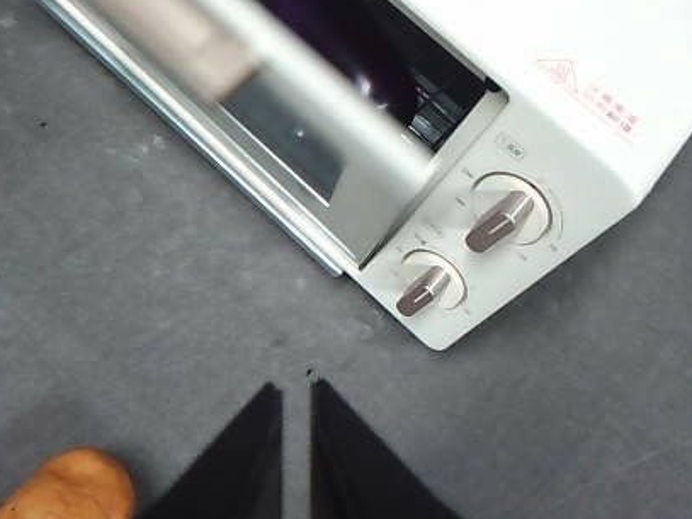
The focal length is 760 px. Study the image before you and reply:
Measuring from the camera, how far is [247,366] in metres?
0.429

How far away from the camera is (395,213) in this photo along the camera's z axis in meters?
0.395

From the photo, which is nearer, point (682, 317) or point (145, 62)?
point (145, 62)

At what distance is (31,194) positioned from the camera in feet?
1.393

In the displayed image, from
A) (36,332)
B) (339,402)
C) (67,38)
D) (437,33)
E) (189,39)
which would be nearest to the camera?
(339,402)

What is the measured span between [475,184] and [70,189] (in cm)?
23.6

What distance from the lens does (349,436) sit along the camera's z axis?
0.101 m

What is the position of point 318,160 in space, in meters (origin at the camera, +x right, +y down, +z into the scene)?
(-0.014, -0.053, 0.407)

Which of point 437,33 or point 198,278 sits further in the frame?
point 198,278

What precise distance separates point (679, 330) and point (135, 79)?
407 millimetres

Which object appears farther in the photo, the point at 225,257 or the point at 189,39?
the point at 225,257

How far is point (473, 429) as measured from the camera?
1.520 ft

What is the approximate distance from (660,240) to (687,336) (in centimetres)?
7.5

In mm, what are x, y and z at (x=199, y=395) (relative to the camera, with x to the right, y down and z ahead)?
(-79, 73, 411)

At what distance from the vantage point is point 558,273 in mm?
543

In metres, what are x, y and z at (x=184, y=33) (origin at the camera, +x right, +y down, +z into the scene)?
(-0.073, -0.103, 0.341)

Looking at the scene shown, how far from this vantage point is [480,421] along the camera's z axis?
1.533ft

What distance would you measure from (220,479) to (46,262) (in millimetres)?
356

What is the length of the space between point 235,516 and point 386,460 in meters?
0.022

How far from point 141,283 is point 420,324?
0.158 m

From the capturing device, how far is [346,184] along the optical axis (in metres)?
0.404

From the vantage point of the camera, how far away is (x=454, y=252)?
0.380 meters

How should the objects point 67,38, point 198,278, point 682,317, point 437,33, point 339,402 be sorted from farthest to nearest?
point 682,317 > point 67,38 > point 198,278 > point 437,33 > point 339,402
